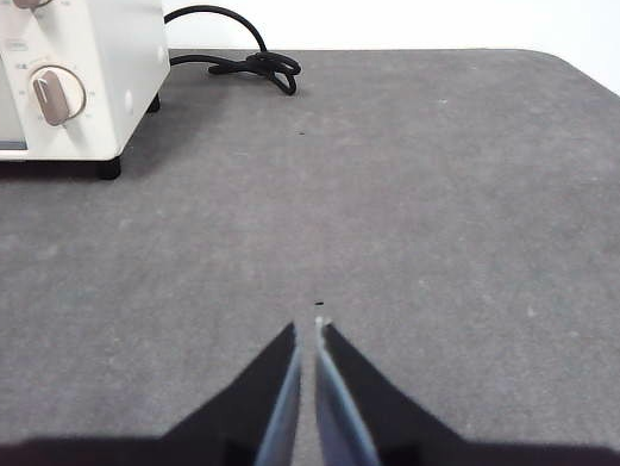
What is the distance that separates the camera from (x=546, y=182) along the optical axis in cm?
44.9

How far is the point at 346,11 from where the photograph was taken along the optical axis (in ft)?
2.426

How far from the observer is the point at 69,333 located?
292 millimetres

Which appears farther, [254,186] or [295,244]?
[254,186]

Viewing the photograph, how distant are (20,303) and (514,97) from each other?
54.1 cm

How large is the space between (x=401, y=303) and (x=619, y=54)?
2.207ft

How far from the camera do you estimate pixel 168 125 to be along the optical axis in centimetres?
52.7

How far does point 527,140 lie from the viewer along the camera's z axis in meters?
0.521

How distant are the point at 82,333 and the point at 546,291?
0.273 m

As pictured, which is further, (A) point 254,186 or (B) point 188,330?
(A) point 254,186

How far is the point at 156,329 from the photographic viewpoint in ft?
0.972

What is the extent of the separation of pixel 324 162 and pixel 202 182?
0.356ft

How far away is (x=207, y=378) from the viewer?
0.269 m

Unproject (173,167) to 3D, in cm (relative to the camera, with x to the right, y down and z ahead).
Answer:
(-11.6, -5.5, 45.5)

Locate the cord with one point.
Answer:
[262, 63]

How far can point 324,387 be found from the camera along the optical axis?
4.27 inches

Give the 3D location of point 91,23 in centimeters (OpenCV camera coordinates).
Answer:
(-14.2, -13.6, 35.1)

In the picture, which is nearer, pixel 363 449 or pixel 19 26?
pixel 363 449
